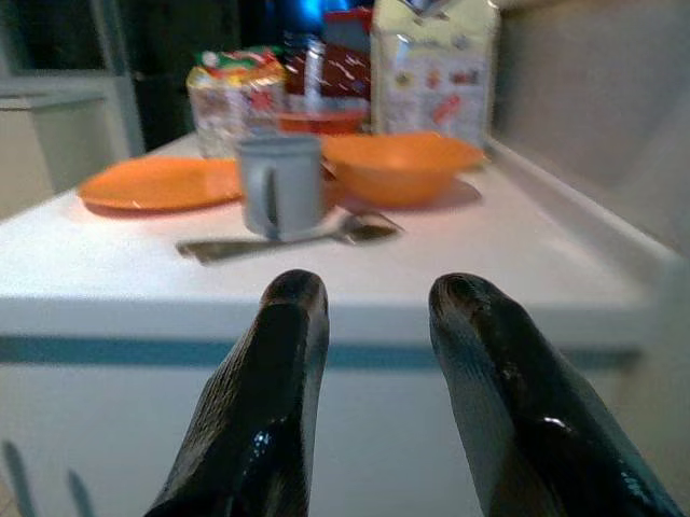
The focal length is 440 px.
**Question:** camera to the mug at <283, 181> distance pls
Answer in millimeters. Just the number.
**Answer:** 364

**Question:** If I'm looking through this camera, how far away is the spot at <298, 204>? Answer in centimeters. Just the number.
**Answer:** 38.0

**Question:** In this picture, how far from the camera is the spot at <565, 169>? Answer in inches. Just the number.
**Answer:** 16.5

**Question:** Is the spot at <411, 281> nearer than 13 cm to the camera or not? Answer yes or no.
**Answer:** No.

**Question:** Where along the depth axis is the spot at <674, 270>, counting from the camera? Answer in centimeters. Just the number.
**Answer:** 26.2

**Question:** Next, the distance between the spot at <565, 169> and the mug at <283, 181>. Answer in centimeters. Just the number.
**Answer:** 27.2

